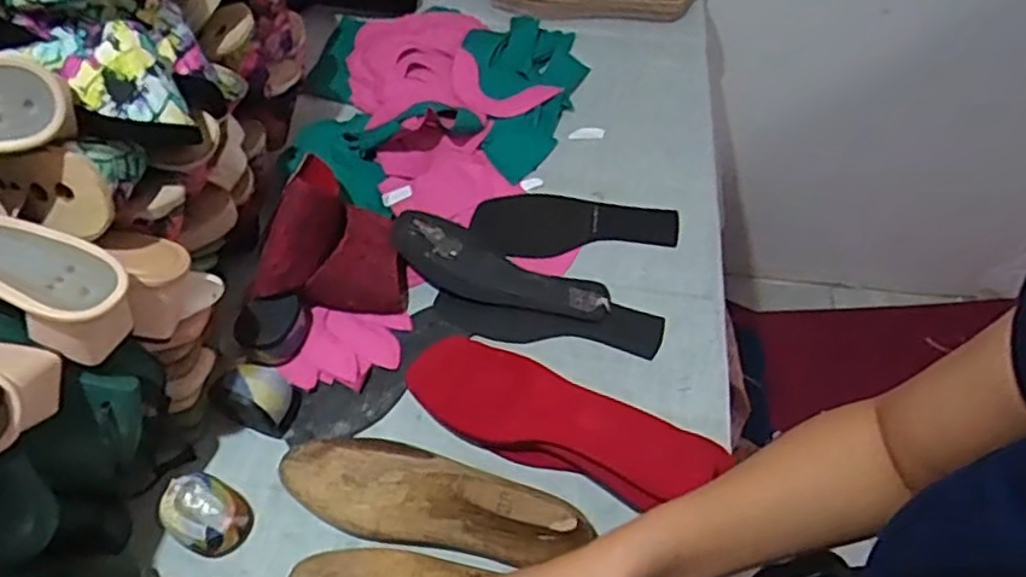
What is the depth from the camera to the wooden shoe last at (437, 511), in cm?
55.1
